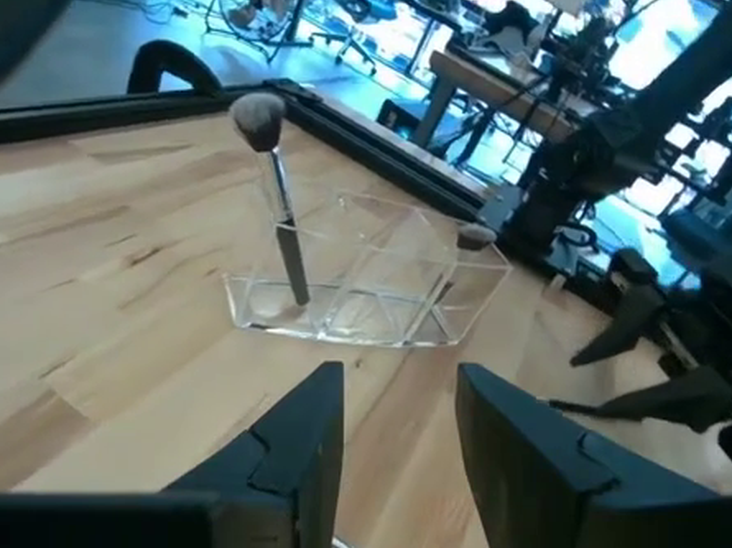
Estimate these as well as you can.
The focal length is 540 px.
Q: how far are the fingertips from the cup seen at (356, 290)?
Answer:
Roughly 32.1 cm.
